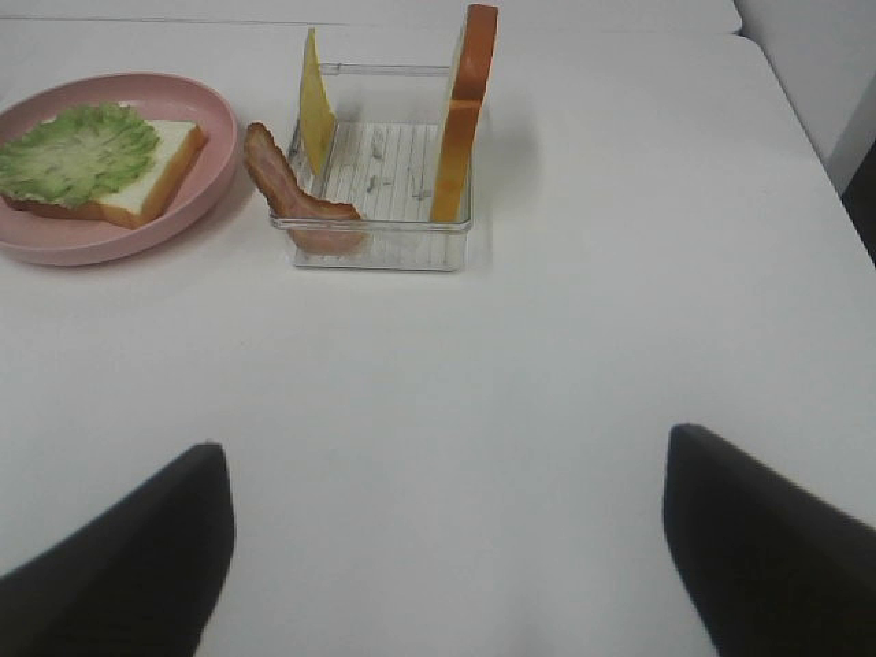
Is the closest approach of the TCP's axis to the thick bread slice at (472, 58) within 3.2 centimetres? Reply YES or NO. NO
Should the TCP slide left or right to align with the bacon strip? left
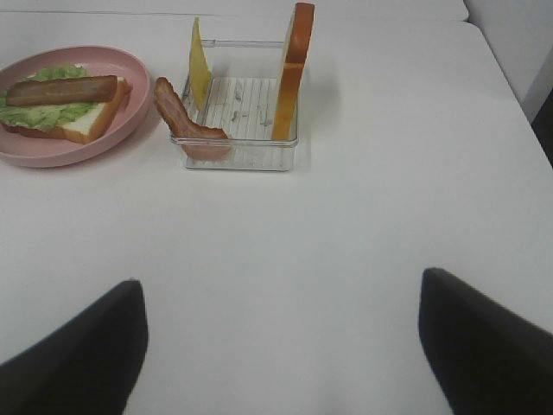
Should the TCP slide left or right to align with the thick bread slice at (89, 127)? left
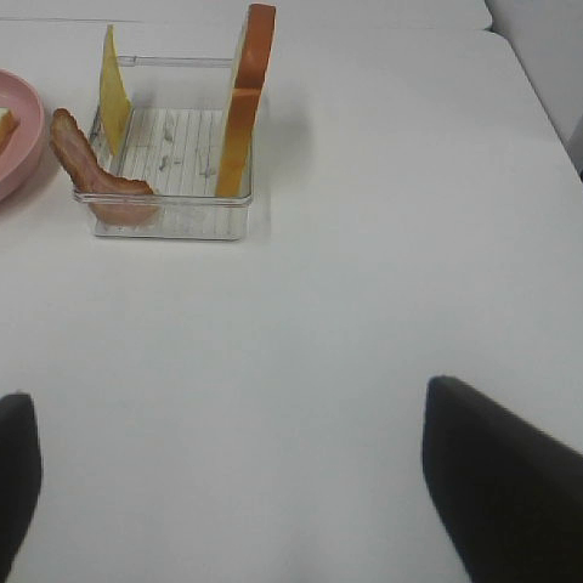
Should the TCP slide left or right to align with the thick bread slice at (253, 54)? right
